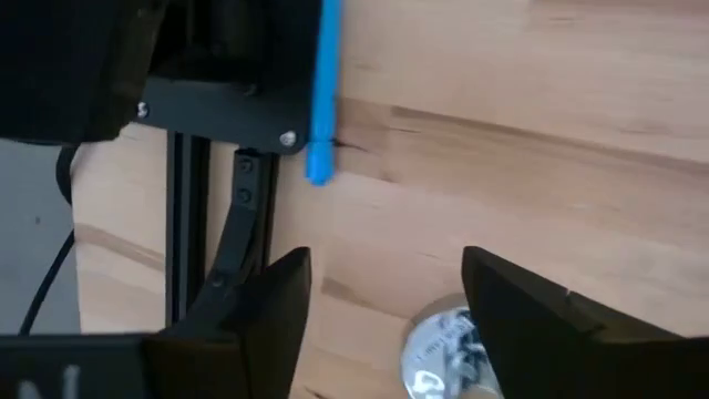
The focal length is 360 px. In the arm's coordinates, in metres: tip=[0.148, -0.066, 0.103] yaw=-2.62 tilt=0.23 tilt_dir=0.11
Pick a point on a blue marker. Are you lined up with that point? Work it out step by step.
Blue marker: at (322, 94)
Where the gripper would land: (416, 183)
Error right in the picture ≈ -0.054 m
Error up in the picture ≈ 0.054 m
Picture right, in the arm's axes = (cos(yaw), sin(yaw)) = (cos(-2.62), sin(-2.62)) = (-0.867, -0.498)
Picture up, in the arm's axes = (-sin(yaw), cos(yaw)) = (0.498, -0.867)
Move = error right · picture right + error up · picture up = -0.054 · (-0.867, -0.498) + 0.054 · (0.498, -0.867) = (0.074, -0.020) m
Target = tip + move = (0.148, -0.066) + (0.074, -0.020) = (0.222, -0.086) m
Distance to move = √(0.074² + (-0.020)²) = 0.077 m
Lined up (within 0.02 m)? 0.077 ≥ 0.02, so no
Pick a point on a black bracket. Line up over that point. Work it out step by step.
Black bracket: at (222, 105)
Where the gripper would land: (416, 183)
Error right in the picture ≈ -0.116 m
Error up in the picture ≈ 0.048 m
Picture right, in the arm's axes = (cos(yaw), sin(yaw)) = (cos(-2.62), sin(-2.62)) = (-0.867, -0.498)
Picture up, in the arm's axes = (-sin(yaw), cos(yaw)) = (0.498, -0.867)
Move = error right · picture right + error up · picture up = -0.116 · (-0.867, -0.498) + 0.048 · (0.498, -0.867) = (0.124, 0.016) m
Target = tip + move = (0.148, -0.066) + (0.124, 0.016) = (0.272, -0.050) m
Distance to move = √(0.124² + 0.016²) = 0.125 m
Lined up before moving (within 0.02 m)? 0.125 ≥ 0.02, so no
